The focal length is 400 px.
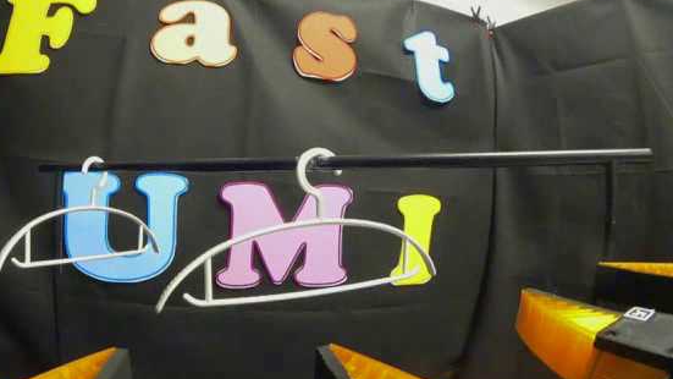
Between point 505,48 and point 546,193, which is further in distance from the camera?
point 505,48

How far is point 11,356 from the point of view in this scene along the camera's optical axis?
26.13 inches

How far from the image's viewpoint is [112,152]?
0.838 m

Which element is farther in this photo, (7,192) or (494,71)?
(494,71)

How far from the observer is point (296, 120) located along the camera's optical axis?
1.057 meters

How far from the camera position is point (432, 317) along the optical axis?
3.854 feet

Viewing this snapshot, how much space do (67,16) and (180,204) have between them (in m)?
0.685

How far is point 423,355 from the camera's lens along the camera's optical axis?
1168 mm

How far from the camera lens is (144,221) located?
2.791 ft

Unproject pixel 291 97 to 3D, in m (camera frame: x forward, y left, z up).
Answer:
(1.059, 0.119, 0.292)

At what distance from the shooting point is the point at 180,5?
92.9 cm

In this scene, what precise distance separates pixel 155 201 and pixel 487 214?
3.476 feet

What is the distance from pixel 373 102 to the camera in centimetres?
116.1

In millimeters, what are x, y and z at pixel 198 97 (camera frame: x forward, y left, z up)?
(945, 353, 277)

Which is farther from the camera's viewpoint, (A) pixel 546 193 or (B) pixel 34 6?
(A) pixel 546 193

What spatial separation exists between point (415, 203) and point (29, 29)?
4.096ft

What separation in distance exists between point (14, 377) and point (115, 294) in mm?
444
